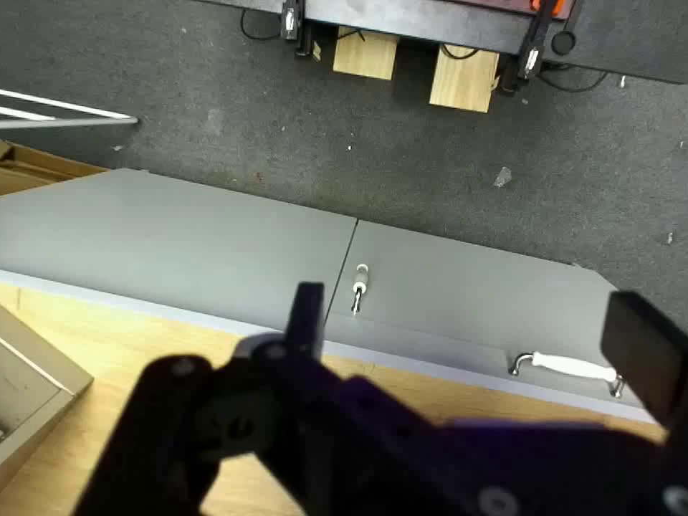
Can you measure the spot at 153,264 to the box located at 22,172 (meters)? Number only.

0.86

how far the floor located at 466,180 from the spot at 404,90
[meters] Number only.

0.27

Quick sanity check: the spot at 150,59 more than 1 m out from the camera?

yes

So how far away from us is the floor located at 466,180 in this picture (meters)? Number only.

1.35

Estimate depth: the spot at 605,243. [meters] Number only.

1.36

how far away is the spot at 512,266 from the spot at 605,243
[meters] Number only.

0.37

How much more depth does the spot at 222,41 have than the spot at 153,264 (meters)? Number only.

0.62

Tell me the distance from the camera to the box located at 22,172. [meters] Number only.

1.32

